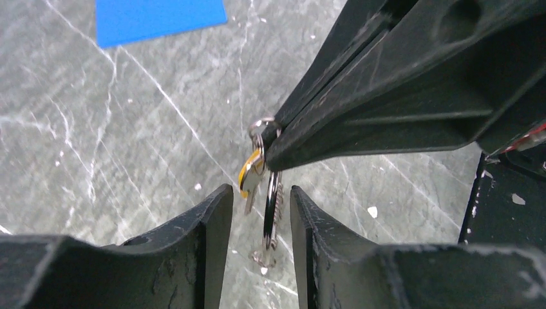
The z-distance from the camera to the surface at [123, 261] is 42 mm.
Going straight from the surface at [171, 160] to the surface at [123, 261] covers 240 mm.
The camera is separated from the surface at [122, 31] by 343 mm.
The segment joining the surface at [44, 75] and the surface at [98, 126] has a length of 108 mm.
